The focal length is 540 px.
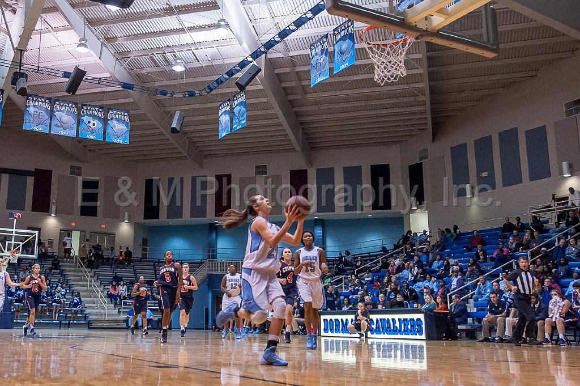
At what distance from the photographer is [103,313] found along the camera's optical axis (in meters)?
24.1

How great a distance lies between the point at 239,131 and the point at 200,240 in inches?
382

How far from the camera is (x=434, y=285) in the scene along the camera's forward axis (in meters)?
16.9

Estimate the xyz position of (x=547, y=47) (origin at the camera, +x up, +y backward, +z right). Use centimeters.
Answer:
(549, -2034, 977)

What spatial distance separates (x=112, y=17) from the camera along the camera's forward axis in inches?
738

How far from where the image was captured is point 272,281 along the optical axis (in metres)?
5.42

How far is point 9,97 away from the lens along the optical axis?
23.9 metres

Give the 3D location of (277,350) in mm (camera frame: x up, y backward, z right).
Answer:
(-2259, -7703, -175)

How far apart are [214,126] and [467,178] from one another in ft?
41.5

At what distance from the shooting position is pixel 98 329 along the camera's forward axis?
72.3 ft

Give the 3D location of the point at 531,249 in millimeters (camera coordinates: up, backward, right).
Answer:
(-1728, -16547, 7444)

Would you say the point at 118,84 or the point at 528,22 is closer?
the point at 528,22

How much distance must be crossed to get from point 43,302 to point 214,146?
40.6ft

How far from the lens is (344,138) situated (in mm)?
28578

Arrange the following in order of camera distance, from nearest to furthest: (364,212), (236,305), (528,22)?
(236,305), (528,22), (364,212)

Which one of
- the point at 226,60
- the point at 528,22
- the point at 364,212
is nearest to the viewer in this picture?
the point at 528,22

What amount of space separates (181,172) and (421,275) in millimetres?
17898

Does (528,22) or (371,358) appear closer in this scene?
(371,358)

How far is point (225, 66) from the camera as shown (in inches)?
853

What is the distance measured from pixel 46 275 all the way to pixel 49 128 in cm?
964

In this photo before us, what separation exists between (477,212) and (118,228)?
66.1 ft

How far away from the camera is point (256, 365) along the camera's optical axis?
5.20 m

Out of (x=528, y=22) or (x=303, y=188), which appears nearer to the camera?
(x=528, y=22)
